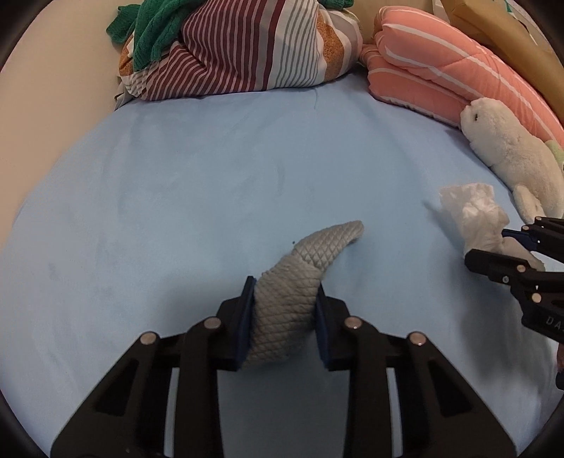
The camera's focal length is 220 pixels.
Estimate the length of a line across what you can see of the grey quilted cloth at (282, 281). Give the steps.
Physical size ≈ 2.9 cm
Edges: (264, 272), (315, 299)
Size in pixels = sqrt((315 - 264)^2 + (299 - 272)^2) = 58 px
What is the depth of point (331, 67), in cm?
29.9
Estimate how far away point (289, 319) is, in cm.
9.2
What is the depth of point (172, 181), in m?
0.176
